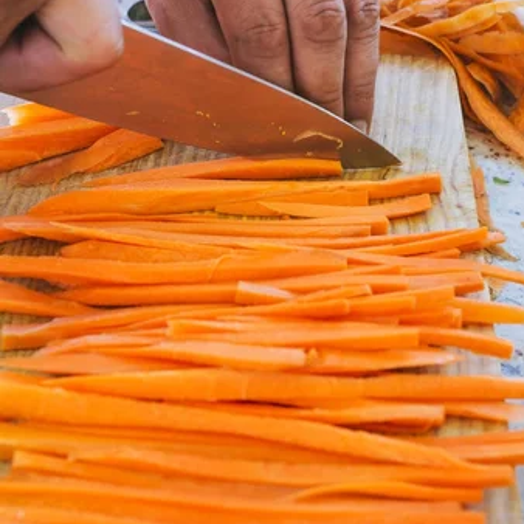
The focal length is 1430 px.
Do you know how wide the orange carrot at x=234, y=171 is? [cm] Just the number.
0.8
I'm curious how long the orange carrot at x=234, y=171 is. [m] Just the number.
0.100
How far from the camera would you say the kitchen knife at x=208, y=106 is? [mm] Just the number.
564
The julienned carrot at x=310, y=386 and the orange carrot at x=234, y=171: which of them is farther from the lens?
orange carrot
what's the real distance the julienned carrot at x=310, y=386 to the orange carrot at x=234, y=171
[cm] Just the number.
12.5
